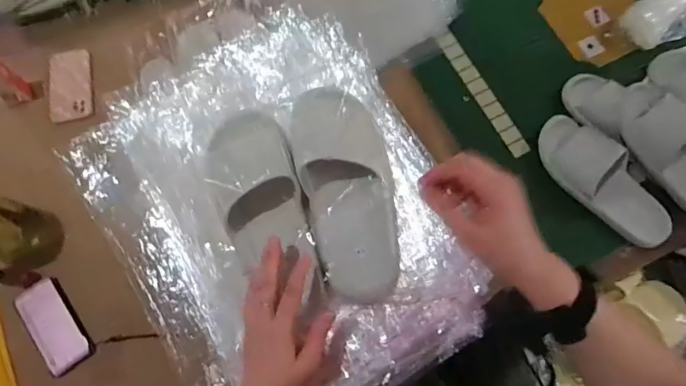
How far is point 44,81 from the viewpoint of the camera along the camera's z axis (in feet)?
3.049

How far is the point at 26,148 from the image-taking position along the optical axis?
2.933ft

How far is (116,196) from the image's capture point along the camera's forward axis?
600 mm

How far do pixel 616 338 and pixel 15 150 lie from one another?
1.067 m

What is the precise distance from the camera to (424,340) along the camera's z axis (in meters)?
0.524

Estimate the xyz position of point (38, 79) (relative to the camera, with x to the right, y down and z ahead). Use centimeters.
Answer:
(-64.3, -23.9, 92.5)

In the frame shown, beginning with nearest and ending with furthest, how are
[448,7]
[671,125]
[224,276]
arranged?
1. [224,276]
2. [671,125]
3. [448,7]

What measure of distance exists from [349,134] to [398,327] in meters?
0.243

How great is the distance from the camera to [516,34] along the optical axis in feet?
3.307

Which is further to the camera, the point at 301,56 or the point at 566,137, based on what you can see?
the point at 566,137

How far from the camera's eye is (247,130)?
588 mm

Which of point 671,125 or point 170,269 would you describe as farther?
point 671,125

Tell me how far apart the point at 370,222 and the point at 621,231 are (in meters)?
0.596

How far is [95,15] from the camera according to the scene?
100.2cm

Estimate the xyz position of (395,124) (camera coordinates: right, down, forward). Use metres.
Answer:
(0.072, -0.093, 0.596)

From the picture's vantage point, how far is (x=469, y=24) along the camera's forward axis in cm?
105.2

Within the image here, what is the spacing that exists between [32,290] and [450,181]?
79.1cm

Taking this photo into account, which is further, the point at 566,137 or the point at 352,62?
the point at 566,137

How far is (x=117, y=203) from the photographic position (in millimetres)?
599

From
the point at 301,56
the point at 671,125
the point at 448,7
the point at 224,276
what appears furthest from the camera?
the point at 448,7

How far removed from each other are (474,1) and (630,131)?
0.452m

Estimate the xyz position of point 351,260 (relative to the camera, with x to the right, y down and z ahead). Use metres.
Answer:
(0.011, 0.081, 0.525)

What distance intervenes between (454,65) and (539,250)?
2.051 ft
